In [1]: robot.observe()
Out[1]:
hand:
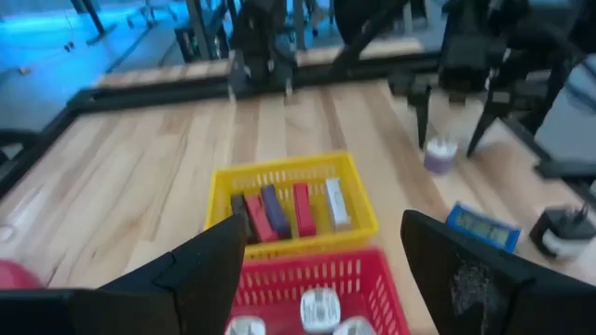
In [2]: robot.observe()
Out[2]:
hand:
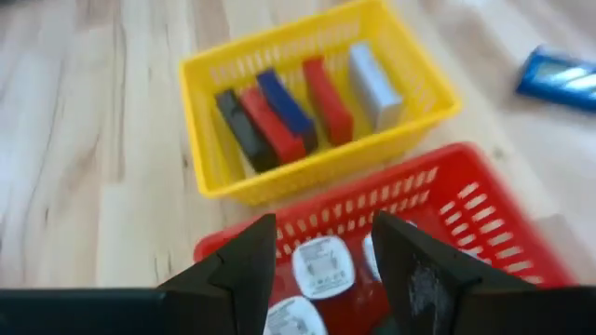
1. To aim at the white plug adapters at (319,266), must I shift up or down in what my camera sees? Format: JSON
{"answer": "down"}
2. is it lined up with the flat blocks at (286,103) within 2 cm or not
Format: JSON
{"answer": false}
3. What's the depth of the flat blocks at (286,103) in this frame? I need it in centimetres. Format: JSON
{"answer_cm": 21.0}
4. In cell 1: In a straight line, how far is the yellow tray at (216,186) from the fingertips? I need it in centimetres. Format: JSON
{"answer_cm": 23.1}
